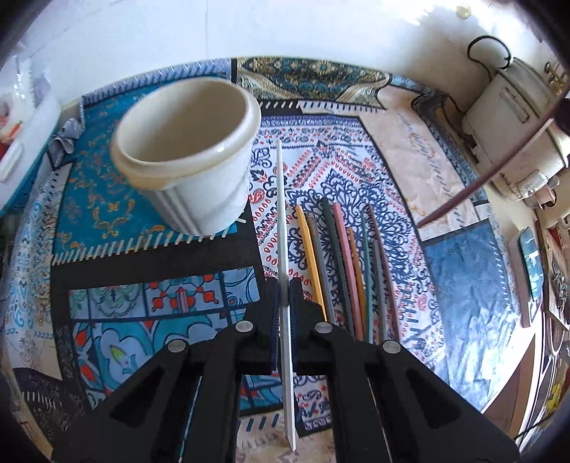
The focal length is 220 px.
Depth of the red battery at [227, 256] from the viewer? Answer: not in view
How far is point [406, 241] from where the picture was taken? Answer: approx. 20.6 centimeters
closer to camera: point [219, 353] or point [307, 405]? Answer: point [219, 353]
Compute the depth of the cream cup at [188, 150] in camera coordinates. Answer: approx. 14.1 centimeters
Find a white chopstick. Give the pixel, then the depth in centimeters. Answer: [280, 199], 14.9 centimeters
